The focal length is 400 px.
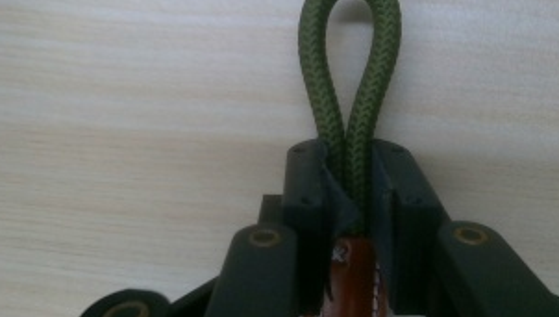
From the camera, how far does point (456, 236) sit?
67 millimetres

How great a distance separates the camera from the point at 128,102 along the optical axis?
5.39 inches

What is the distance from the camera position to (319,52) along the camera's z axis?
0.088 meters

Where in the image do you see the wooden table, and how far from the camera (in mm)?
[102, 62], 138 mm

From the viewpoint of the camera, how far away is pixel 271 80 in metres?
0.124

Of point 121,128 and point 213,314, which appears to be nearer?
point 213,314

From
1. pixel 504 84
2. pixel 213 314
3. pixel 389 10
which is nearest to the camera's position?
pixel 213 314

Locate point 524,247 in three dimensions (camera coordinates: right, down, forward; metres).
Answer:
(0.069, 0.025, 0.110)

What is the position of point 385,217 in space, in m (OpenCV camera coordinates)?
(0.021, 0.011, 0.077)

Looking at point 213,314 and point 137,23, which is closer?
point 213,314

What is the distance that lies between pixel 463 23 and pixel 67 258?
0.152 meters

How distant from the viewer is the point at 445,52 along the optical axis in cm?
11.0

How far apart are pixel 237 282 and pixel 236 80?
8.0 cm

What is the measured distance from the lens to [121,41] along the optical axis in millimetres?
135

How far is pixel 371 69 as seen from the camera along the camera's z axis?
8.7 centimetres

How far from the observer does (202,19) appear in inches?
5.02

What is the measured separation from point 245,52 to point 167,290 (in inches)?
3.28

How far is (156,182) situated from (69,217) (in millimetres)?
37
